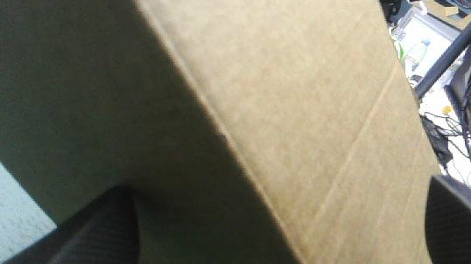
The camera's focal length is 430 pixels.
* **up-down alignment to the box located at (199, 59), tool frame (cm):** up: 4.7
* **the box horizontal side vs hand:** left
